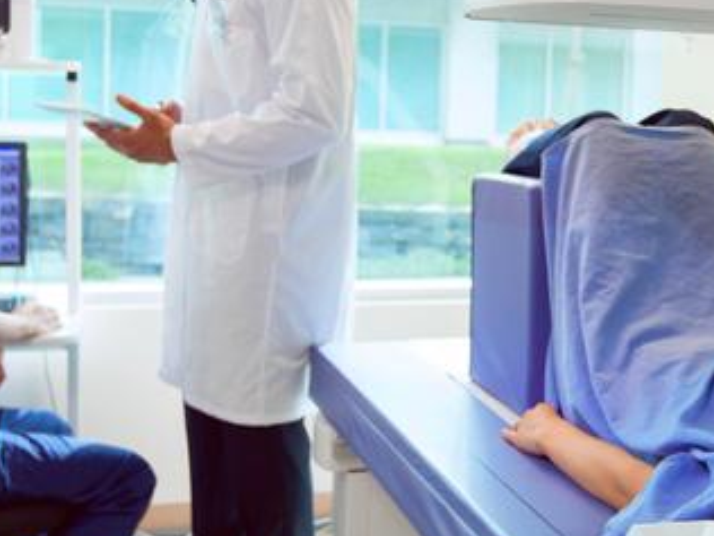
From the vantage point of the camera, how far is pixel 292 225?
250 cm

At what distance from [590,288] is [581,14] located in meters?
0.61

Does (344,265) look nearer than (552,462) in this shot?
No

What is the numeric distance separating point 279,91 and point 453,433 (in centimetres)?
82

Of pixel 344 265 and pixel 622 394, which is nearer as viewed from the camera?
pixel 622 394

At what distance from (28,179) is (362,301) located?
108 cm

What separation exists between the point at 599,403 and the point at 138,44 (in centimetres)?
230

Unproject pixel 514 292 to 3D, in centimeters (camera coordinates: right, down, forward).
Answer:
(26, 4, 206)

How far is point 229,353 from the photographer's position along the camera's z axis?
8.21 feet

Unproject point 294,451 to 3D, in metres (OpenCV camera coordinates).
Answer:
(-0.12, 0.37, 2.59)

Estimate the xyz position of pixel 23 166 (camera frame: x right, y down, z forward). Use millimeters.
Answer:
(-773, -240, 3107)

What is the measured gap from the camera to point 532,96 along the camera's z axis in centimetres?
405

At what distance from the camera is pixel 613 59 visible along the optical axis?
13.5 feet

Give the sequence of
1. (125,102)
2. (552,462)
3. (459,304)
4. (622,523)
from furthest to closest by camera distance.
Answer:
(459,304)
(125,102)
(552,462)
(622,523)

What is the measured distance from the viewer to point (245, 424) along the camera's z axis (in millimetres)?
2531

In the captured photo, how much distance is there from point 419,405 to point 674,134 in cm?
59

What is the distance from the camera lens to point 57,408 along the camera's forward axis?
3.48 metres

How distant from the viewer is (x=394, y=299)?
385 centimetres

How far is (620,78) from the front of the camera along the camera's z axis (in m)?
4.11

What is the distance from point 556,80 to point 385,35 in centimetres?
60

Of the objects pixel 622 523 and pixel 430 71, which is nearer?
pixel 622 523

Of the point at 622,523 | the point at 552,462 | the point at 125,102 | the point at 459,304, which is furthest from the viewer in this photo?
the point at 459,304

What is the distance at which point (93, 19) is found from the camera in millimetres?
3614
